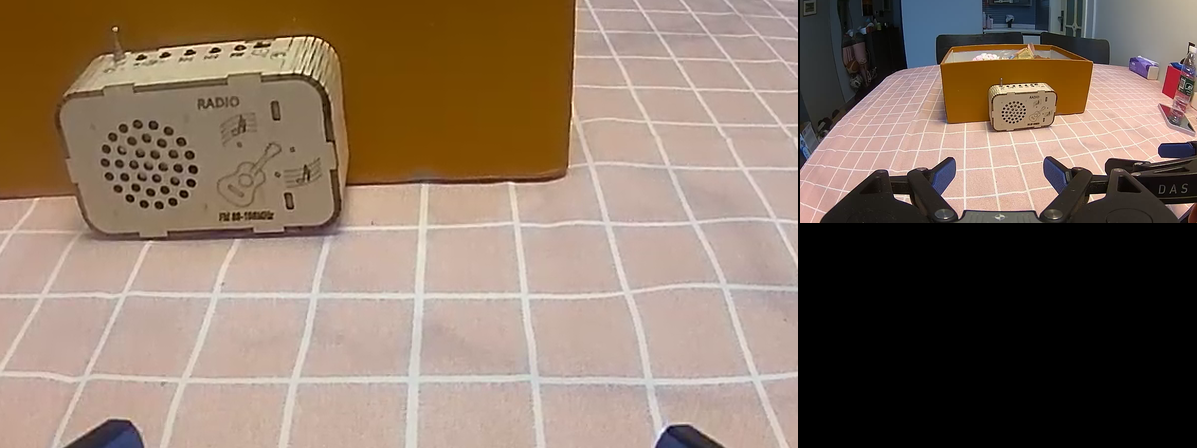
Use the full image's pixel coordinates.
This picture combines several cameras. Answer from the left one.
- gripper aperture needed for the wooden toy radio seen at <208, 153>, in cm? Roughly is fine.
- 8 centimetres
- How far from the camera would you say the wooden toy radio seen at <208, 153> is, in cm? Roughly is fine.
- 30 centimetres
